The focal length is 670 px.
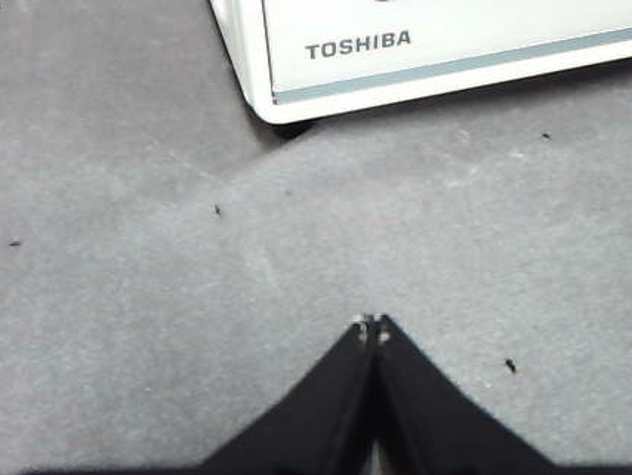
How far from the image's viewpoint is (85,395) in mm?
215

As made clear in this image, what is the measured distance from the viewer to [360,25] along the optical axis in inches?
9.44

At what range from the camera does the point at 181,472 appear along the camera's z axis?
59mm

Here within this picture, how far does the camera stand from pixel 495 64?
264 millimetres

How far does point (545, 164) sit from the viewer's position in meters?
0.28

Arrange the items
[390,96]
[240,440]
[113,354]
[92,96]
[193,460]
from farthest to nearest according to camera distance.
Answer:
1. [92,96]
2. [390,96]
3. [113,354]
4. [193,460]
5. [240,440]

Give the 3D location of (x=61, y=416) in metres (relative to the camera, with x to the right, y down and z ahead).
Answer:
(-0.075, 0.053, 0.210)

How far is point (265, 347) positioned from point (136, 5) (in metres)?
0.24

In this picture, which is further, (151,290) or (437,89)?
(437,89)

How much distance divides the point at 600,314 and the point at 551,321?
0.02 m

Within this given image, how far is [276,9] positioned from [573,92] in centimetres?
15.9

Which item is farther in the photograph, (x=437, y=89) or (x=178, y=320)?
(x=437, y=89)

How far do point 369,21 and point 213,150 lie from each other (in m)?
0.09

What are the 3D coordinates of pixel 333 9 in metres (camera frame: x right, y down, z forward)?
(0.006, -0.080, 0.233)

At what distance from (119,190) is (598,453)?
0.649 ft

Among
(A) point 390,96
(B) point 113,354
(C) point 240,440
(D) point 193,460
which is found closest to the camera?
(C) point 240,440

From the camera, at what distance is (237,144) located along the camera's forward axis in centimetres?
29.3

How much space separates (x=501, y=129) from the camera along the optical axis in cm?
29.3

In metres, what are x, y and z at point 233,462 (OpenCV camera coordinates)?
(-0.010, 0.026, 0.082)

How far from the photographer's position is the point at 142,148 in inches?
11.53

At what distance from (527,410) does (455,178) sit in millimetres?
104

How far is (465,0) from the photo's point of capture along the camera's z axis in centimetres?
24.3

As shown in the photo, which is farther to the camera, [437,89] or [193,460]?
[437,89]
